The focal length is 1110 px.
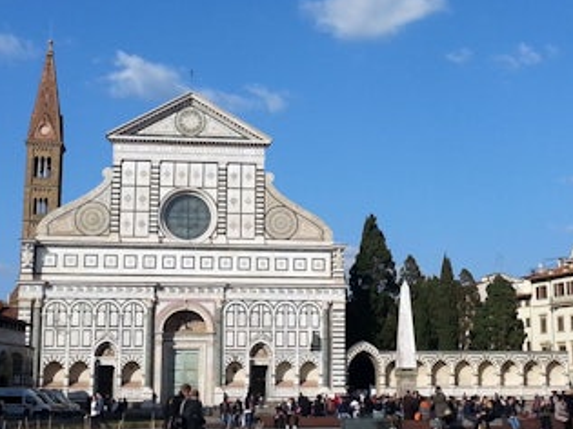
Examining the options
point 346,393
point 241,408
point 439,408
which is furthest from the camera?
point 346,393

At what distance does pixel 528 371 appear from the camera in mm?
73557

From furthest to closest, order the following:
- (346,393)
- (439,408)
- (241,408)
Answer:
(346,393)
(241,408)
(439,408)

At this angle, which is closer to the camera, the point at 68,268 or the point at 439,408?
the point at 439,408

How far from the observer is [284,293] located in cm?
6873

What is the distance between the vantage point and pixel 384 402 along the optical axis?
49.9 m

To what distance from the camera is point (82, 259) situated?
6835 cm

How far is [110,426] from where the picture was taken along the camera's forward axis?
4437cm

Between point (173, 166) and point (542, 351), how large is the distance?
27810 mm

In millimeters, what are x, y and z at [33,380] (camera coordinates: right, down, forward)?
(-14883, 9773, 66684)

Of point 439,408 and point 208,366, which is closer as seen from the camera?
point 439,408

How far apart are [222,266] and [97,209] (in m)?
8.59

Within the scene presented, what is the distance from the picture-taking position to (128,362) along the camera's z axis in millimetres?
67411

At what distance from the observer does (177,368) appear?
68.7m

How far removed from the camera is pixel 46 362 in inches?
2642

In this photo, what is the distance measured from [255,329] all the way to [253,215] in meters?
7.08

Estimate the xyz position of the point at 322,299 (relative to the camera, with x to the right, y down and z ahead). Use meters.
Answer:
(2.26, 5.20, 68.66)

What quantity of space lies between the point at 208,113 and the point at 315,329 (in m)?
15.2

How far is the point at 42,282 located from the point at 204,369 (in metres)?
11.1

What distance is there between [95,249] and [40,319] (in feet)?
17.0

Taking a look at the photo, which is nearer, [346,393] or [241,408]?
[241,408]

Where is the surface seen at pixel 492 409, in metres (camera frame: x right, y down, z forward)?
(7.19, 6.82, 38.92)

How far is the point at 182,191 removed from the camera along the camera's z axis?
6961 centimetres
